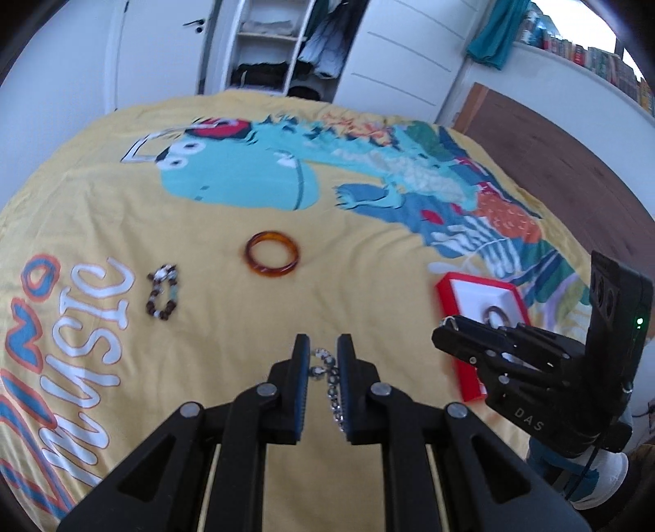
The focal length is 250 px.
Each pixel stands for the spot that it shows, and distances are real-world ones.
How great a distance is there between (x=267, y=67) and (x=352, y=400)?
1670 millimetres

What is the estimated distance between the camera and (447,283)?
363 millimetres

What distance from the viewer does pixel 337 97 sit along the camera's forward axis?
1.203 meters

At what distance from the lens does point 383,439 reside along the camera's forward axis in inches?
2.47

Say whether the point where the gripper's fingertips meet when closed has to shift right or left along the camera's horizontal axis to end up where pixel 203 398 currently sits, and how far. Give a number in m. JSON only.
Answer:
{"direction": "left", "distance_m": 0.117}

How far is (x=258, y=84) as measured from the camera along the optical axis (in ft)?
3.781

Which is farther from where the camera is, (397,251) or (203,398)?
(397,251)

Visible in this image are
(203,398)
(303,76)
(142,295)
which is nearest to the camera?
(203,398)

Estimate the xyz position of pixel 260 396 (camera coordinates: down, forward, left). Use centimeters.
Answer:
(3.8, 7.1, 2.0)

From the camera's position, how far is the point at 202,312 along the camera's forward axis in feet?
0.857

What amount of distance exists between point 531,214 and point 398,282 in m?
0.646

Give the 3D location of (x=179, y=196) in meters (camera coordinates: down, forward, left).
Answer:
(-0.135, 0.360, 0.244)

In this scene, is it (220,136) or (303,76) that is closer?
(220,136)

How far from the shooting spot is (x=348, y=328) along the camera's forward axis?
30.1 centimetres

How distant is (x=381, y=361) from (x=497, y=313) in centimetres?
28.6

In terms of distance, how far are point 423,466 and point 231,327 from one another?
25.2 cm

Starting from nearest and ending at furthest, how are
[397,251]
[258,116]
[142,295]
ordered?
[142,295] → [397,251] → [258,116]

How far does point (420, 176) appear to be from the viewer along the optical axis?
67.4 centimetres

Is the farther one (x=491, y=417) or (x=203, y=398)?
(x=491, y=417)

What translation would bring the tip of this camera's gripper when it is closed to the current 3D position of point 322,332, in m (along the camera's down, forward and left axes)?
(0.032, 0.159, 0.002)

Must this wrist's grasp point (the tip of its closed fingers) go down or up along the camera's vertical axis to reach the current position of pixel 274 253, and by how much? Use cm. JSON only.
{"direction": "up", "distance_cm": 6.6}

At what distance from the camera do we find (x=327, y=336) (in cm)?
28.8

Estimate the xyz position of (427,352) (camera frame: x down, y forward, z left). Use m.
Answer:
(0.103, 0.305, -0.138)

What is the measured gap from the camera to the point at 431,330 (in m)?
0.330

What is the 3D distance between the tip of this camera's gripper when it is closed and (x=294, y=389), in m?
0.054

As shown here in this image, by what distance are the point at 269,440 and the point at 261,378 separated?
0.610 feet

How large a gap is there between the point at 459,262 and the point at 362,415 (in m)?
0.461
